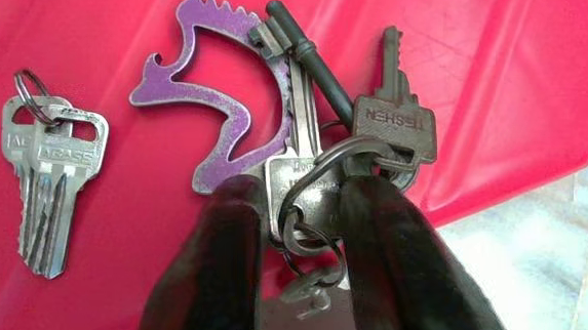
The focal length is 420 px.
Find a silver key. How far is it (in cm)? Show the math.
Position in the image: (64, 162)
Edge pixels: (36, 273), (77, 109)
Size in pixels = √((77 - 36)² + (273 - 109)²) = 169 px
Actual size ≈ 4.3 cm
Distance from the camera = focal length × actual size / size in pixels = 420 × 4.3 / 169 = 10.7 cm
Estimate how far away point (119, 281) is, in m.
0.112
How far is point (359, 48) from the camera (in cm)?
13.2
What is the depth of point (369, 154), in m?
0.106
